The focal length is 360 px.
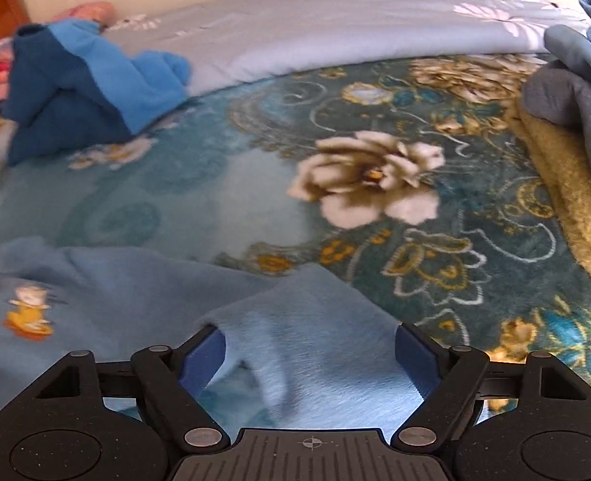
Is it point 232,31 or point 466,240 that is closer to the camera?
point 466,240

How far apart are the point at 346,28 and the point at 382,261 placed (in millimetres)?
520

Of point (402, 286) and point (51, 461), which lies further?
point (402, 286)

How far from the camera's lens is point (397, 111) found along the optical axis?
0.43m

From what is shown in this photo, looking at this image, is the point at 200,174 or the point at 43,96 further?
the point at 43,96

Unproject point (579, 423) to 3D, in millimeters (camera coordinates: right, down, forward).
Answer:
(55, 36, 48)

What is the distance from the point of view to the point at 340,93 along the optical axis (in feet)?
1.62

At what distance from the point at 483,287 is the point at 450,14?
0.70m

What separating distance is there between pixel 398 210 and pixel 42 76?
0.62m

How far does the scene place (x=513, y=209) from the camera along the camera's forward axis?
0.29 meters

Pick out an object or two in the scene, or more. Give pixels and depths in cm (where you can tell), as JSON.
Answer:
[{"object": "pale blue quilt", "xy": [340, 28], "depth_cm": 58.8}, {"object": "floral bedspread", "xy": [364, 178], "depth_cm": 34.5}, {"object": "light blue fleece garment", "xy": [132, 284]}]

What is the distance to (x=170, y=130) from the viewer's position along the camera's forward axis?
1.641 feet

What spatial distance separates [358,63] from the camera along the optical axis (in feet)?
1.87

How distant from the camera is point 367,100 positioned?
0.47m

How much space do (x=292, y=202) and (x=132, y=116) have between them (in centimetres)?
32.3

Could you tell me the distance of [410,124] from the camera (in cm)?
40.4

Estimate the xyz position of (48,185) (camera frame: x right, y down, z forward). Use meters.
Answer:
(-0.395, -0.089, 0.475)

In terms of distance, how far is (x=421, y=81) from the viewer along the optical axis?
49.1 cm
